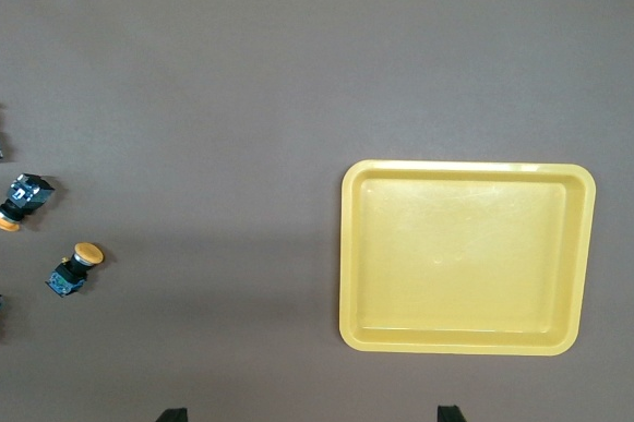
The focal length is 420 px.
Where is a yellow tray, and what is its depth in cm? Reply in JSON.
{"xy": [465, 260], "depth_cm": 59.6}
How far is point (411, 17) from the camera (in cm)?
54.0
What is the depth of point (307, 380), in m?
0.635
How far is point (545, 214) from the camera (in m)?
0.581
